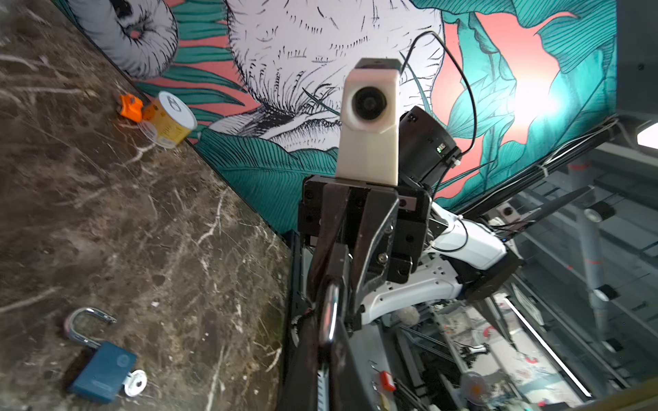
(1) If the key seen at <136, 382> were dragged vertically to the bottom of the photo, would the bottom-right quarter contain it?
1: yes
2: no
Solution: 2
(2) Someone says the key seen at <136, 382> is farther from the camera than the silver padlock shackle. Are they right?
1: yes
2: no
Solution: 1
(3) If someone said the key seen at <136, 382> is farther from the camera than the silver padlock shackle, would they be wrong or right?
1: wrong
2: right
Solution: 2
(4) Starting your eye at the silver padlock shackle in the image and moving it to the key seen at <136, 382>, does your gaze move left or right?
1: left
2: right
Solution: 1
